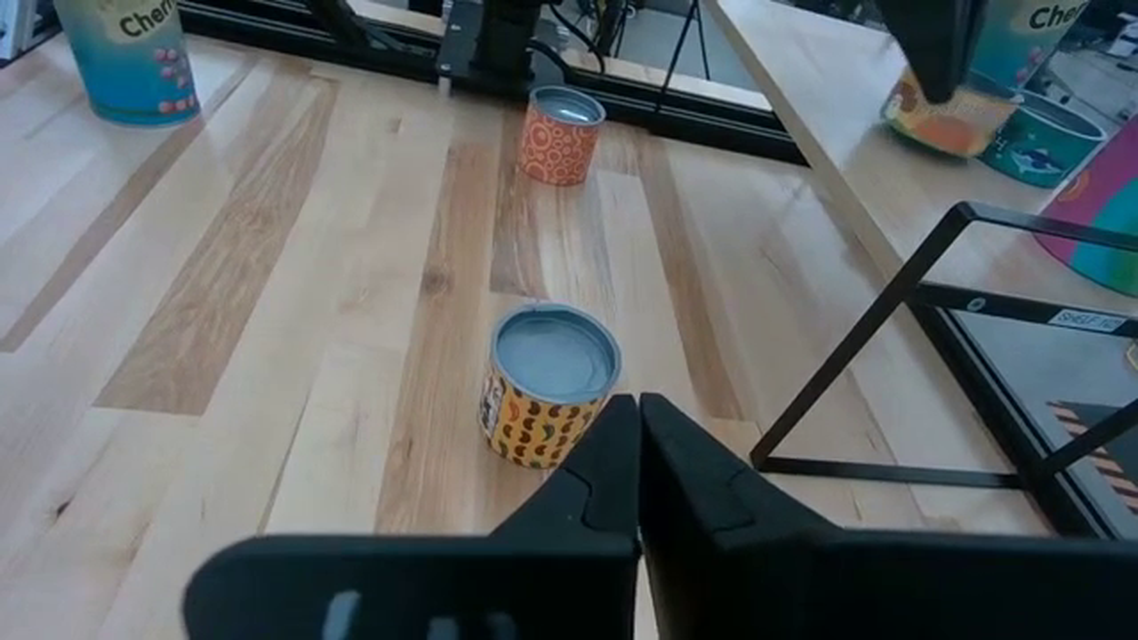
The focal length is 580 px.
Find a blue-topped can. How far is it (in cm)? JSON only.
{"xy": [125, 32], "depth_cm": 37.0}
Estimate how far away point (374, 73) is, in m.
0.553
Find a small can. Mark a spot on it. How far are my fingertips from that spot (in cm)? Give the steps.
Where the fingertips would meet: at (636, 422), depth ~ 10.9 cm
Small can: at (555, 352), depth ~ 28.8 cm
Forward = object depth - fingertip depth = 28.8 - 10.9 = 17.9 cm
Right of the fingertips ~ -2.2 cm
Down from the fingertips ~ -0.4 cm
Distance = sqrt(forward**2 + right**2 + down**2) = sqrt(17.9**2 + (-2.2)**2 + (-0.4)**2) = 18.0 cm
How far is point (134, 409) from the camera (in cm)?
26.8
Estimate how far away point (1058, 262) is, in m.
0.280
